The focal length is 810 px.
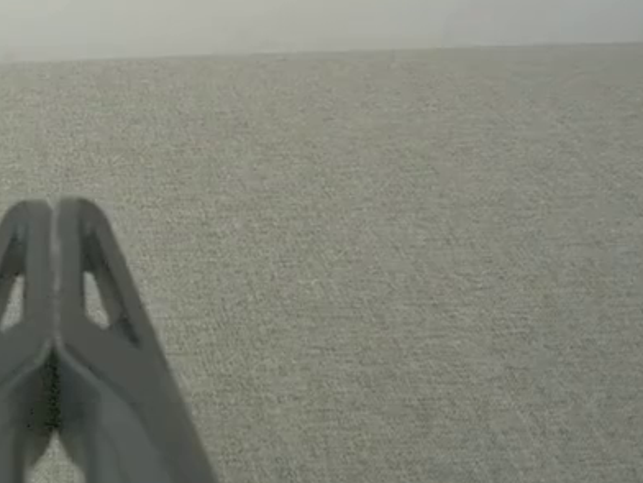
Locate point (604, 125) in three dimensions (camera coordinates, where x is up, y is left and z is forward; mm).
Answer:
(54, -123, 407)

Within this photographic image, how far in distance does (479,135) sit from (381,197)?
73 mm

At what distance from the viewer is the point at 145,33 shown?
55.8 centimetres

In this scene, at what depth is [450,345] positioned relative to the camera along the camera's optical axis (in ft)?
0.923

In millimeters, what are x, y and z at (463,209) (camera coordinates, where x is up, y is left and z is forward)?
(13, -52, 338)

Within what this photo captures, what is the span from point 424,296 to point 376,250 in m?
0.025

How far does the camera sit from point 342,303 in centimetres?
28.8

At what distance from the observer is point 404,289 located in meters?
0.297

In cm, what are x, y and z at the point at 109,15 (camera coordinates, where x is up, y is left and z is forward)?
(15.5, 14.3, 54.1)

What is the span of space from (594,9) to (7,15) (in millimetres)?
422

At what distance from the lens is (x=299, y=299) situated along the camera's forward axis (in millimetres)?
286

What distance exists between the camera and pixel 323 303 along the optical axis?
0.940 feet

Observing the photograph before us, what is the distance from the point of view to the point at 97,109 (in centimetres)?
37.1

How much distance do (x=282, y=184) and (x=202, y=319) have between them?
8.3cm

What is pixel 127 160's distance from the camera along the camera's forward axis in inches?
13.23

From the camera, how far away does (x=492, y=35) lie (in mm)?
634
